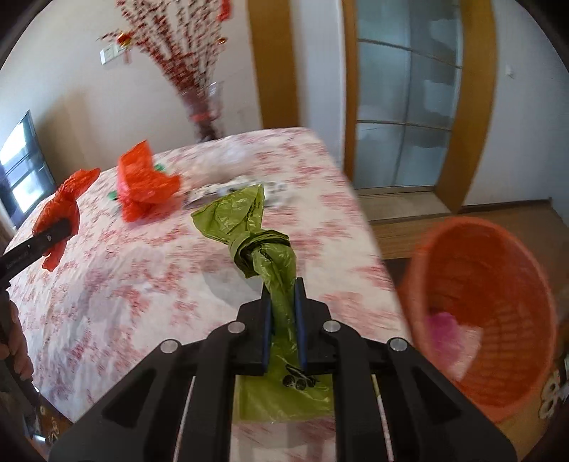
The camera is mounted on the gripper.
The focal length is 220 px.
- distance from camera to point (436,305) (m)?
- 0.354 m.
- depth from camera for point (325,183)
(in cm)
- That's 30.8 cm.
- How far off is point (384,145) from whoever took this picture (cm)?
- The camera is 125.0 cm from point (384,145).
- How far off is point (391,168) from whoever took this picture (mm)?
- Its depth is about 1379 mm.
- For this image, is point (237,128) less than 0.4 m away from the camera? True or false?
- False.
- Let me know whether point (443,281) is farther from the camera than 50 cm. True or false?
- False.
